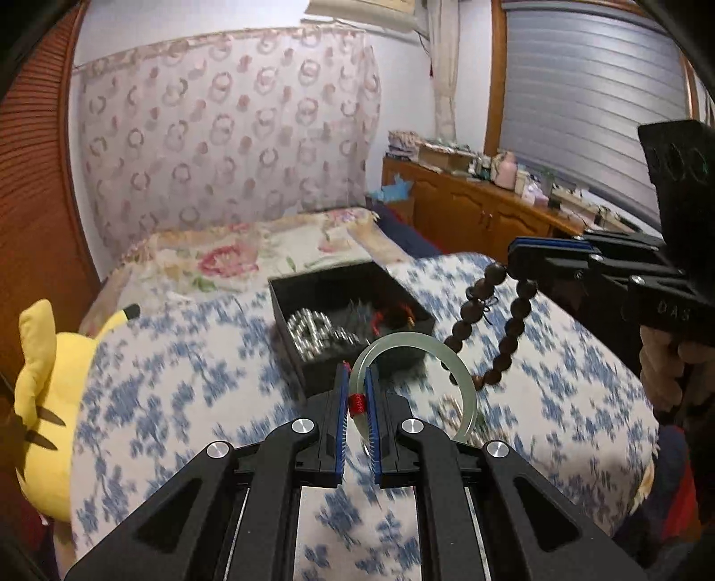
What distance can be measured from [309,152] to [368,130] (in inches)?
20.40

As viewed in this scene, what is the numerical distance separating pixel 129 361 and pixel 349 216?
130.3 centimetres

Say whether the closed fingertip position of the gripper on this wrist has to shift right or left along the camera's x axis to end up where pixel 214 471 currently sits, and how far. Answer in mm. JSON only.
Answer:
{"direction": "left", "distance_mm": 38}

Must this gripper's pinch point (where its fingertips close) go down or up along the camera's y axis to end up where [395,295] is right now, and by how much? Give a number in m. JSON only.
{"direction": "up", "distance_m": 0.044}

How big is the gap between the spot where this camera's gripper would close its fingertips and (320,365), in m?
0.08

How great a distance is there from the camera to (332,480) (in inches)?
2.63

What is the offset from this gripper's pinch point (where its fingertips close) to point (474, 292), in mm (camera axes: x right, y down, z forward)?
(71, -42, 24)

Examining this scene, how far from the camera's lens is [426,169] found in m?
1.73

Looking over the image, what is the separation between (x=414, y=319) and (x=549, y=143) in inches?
73.50

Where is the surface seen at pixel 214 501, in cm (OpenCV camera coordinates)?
(-3.5, 4.8, 4.7)

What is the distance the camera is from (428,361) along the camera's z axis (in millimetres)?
280

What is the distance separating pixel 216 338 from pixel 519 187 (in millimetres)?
1747

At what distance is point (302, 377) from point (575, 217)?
5.463ft

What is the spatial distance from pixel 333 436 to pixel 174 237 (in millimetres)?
1386

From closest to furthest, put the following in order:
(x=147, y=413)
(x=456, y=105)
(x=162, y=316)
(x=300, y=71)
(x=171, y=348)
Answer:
(x=147, y=413) → (x=171, y=348) → (x=162, y=316) → (x=300, y=71) → (x=456, y=105)

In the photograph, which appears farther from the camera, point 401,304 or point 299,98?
point 299,98

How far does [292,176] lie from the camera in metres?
1.89

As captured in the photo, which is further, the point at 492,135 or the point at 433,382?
the point at 492,135

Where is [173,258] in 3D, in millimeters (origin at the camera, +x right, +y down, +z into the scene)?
(-789, -197, 981)

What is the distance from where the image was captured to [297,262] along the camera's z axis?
3.357 ft

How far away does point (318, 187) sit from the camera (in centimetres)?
202.9

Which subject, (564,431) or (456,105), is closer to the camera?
(564,431)

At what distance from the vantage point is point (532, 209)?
3.725 ft

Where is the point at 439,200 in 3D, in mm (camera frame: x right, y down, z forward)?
(558, -698, 1699)

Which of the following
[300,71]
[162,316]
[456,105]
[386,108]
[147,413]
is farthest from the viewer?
[386,108]

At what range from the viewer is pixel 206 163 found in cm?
152.9

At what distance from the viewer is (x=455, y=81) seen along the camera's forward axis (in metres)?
1.55
